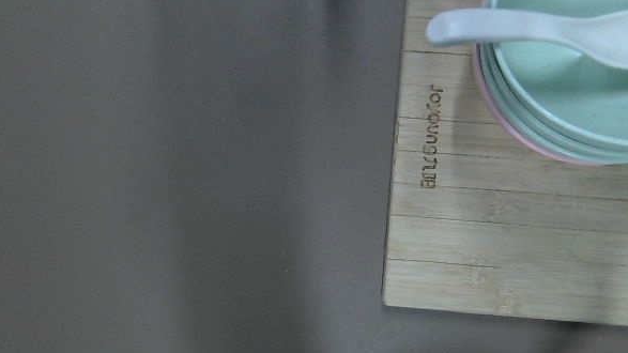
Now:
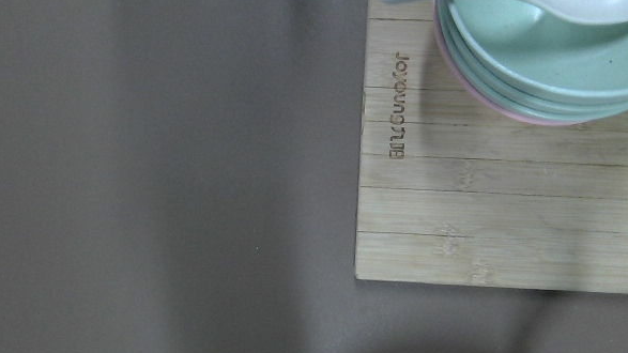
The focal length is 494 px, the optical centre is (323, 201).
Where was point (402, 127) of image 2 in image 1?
[435, 158]
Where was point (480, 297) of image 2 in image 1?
[506, 327]
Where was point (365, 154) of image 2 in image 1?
[397, 183]
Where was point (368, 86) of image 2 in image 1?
[402, 116]
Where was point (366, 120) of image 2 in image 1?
[399, 149]
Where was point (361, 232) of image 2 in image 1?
[390, 259]
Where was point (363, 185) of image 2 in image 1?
[394, 213]
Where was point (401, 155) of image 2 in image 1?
[433, 185]
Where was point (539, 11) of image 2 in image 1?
[579, 54]
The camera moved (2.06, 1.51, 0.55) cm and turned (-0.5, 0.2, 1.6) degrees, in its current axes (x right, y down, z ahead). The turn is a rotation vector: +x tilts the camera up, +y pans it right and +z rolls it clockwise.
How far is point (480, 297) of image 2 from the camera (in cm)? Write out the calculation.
Match in image 1: (506, 327)
Lens distortion: small
Without the rotation = (506, 327) rotated by (0.5, -0.2, -1.6) degrees = (507, 317)
Parallax in x = 507 − 480 = 27 px
Pixels from centre = 507 − 323 = 184 px
Depth = (focal length × move right − pixels from centre × move ahead) ÷ parallax = (494 × 2.06 − 184 × 0.55) ÷ 27 = (1017.64 − 101.2) ÷ 27 = 916.44 ÷ 27 = 33.9 cm
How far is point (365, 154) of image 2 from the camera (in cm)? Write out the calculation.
Match in image 1: (397, 183)
Lens distortion: small
Without the rotation = (397, 183) rotated by (0.5, -0.2, -1.6) degrees = (395, 177)
Parallax in x = 395 − 365 = 30 px
Pixels from centre = 395 − 323 = 72 px
Depth = (focal length × move right − pixels from centre × move ahead) ÷ parallax = (494 × 2.06 − 72 × 0.55) ÷ 30 = (1017.64 − 39.6) ÷ 30 = 978.04 ÷ 30 = 32.6 cm
